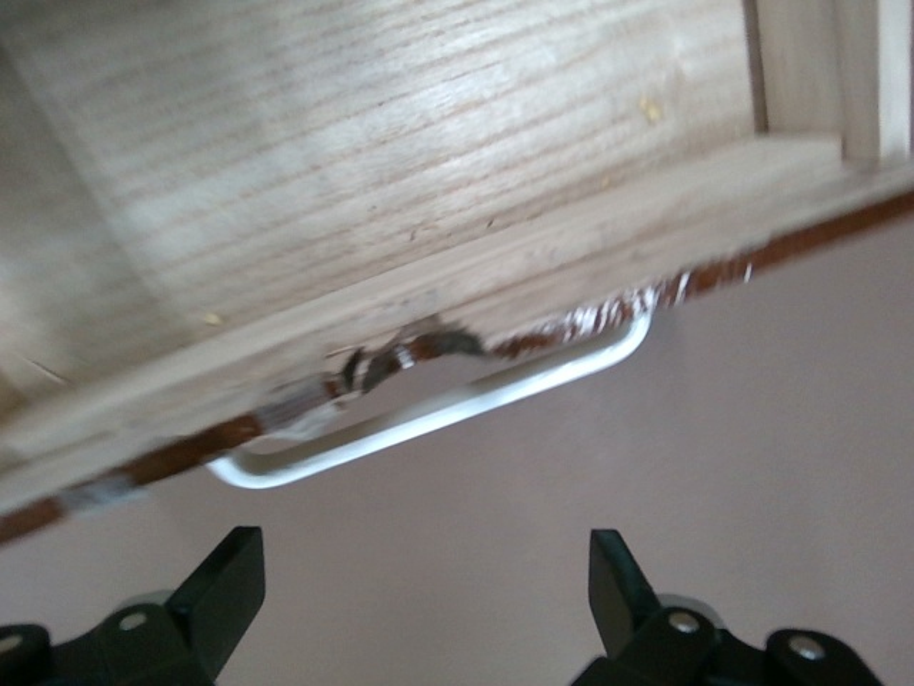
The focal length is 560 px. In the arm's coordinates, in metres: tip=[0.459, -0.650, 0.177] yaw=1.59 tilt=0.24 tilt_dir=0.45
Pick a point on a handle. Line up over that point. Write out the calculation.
Handle: at (442, 416)
Going straight down, the gripper lands at: (412, 359)
Error right in the image ≈ 0.010 m
Error up in the image ≈ 0.014 m, after correcting for the viewing angle (in raw pixels, the point is below the landing spot)
Image right, in the arm's axes = (cos(yaw), sin(yaw)) = (cos(1.59), sin(1.59)) = (-0.019, 1.000)
Image up, in the arm's axes = (-sin(yaw), cos(yaw)) = (-1.000, -0.019)
Move = error right · image right + error up · image up = 0.010 · (-0.019, 1.000) + 0.014 · (-1.000, -0.019) = (-0.014, 0.010) m
New position = tip + move = (0.459, -0.650) + (-0.014, 0.010) = (0.445, -0.640) m
Distance to move = √((-0.014)² + 0.010²) = 0.017 m
Already lined up (within 0.02 m)? 0.017 < 0.02, so yes
